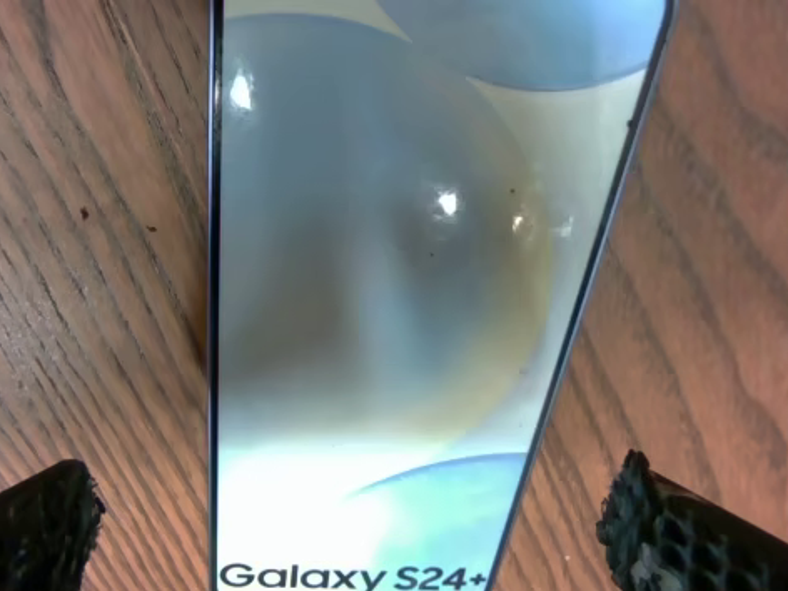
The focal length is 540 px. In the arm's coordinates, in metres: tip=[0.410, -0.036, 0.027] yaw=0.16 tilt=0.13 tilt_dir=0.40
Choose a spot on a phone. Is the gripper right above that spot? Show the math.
Phone: at (428, 122)
Going straight down, the gripper lands at: (342, 410)
Gap right in the picture ≈ 0.016 m
Gap up in the picture ≈ 0.059 m
Picture right, in the arm's axes = (cos(yaw), sin(yaw)) = (cos(0.16), sin(0.16)) = (0.987, 0.159)
Picture up, in the arm's axes = (-sin(yaw), cos(yaw)) = (-0.159, 0.987)
Move = gap right * picture right + gap up * picture up = 0.016 * (0.987, 0.159) + 0.059 * (-0.159, 0.987) = (0.006, 0.061) m
Goal = tip + move = (0.410, -0.036) + (0.006, 0.061) = (0.416, 0.025) m
Distance to move = sqrt(0.006^2 + 0.061^2) = 0.061 m
Lined up (within 0.02 m)? 0.061 >= 0.02, so no
